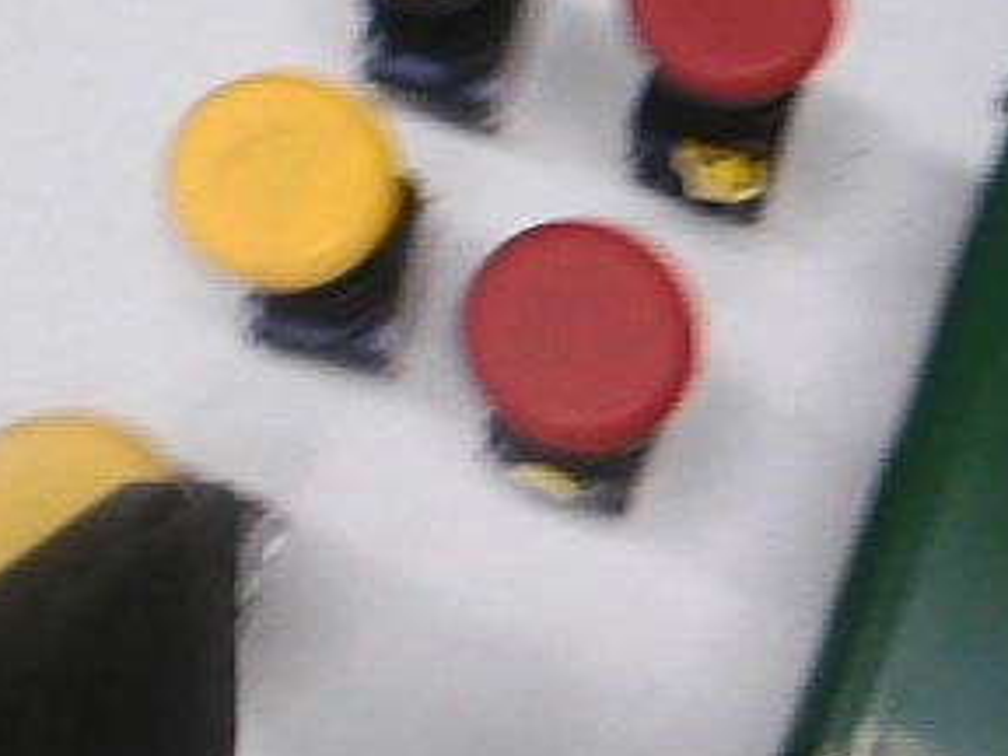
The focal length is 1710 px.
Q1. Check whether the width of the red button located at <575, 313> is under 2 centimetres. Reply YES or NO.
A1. NO

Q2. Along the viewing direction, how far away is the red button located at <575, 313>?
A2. 27.1 centimetres, roughly.

